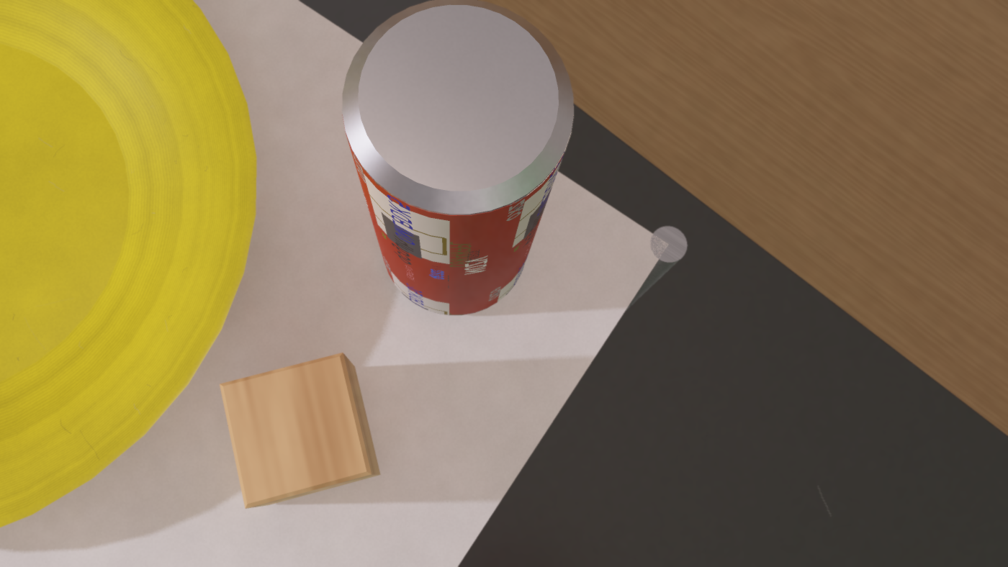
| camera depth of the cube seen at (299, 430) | 27.3 cm |
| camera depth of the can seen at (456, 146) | 19.6 cm |
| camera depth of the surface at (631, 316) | 54.6 cm |
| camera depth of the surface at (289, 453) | 27.2 cm |
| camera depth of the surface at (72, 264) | 31.5 cm |
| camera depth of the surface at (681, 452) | 53.0 cm |
